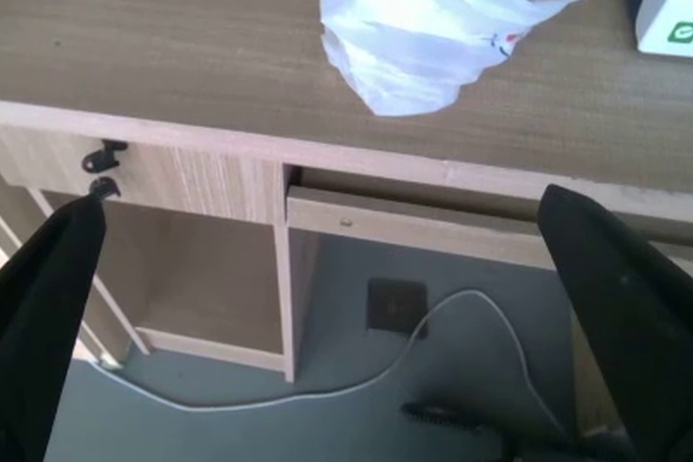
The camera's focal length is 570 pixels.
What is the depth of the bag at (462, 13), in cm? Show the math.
Actual size ≈ 15.1 cm
Opposite edges: (322, 13), (557, 13)
Apparent size = 557 - 322 = 235 px
Distance = focal length * actual size / apparent size = 570 * 15.1 / 235 = 36.6 cm
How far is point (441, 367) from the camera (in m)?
1.061
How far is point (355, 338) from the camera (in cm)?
109.8
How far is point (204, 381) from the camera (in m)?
1.067
